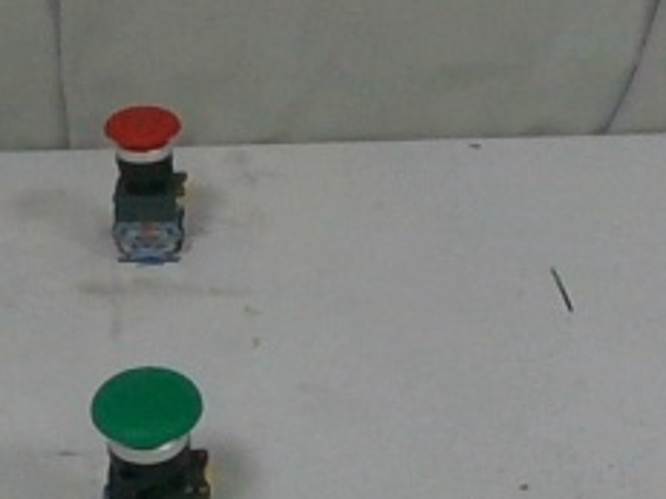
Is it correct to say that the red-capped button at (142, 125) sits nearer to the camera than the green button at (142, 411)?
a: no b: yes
a
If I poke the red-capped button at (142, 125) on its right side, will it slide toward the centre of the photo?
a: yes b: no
b
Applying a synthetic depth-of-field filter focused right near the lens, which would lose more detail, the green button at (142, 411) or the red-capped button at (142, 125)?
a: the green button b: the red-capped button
b
